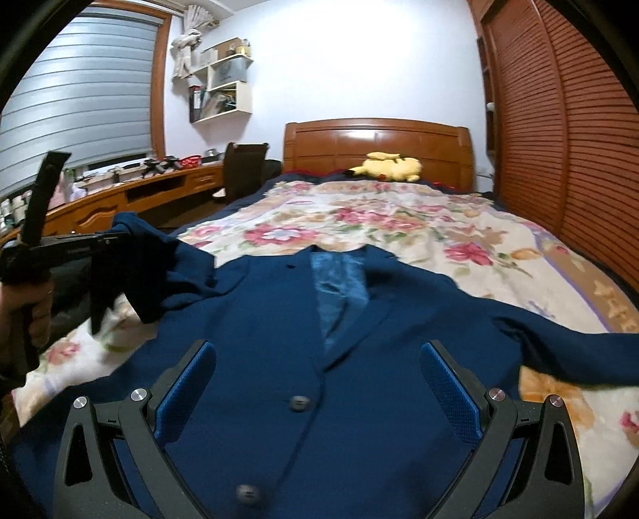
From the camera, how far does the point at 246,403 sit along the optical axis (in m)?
0.186

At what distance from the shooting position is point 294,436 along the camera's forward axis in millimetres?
155

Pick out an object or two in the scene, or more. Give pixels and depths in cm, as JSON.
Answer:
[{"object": "floral bedspread", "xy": [399, 224], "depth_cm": 71.6}, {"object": "navy blazer", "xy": [260, 319], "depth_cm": 29.6}, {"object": "yellow plush toy", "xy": [389, 166], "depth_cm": 132.1}, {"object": "dark chair", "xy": [244, 168], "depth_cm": 123.7}, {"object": "long wooden desk", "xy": [132, 196], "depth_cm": 101.4}, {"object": "wooden headboard", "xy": [376, 140], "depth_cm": 146.8}]

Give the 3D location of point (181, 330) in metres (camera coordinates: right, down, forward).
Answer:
(-0.173, 0.083, 0.274)

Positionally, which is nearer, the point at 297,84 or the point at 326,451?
the point at 326,451

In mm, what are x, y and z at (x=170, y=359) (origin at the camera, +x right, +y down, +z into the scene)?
(-166, 106, 232)

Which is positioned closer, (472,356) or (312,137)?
(472,356)

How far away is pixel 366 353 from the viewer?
239mm

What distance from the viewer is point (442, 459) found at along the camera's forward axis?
117mm

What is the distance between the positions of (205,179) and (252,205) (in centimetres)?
66.6

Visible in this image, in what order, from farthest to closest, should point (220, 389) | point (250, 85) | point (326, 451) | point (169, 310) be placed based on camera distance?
1. point (250, 85)
2. point (169, 310)
3. point (220, 389)
4. point (326, 451)

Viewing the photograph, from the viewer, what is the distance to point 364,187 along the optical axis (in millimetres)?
1272

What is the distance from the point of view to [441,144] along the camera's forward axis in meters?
1.362

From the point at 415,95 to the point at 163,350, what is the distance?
1.878 metres

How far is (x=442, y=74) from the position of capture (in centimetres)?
120.6

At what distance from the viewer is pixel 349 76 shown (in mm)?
1402

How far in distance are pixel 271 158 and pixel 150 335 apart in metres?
1.742

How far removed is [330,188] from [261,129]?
90.8cm
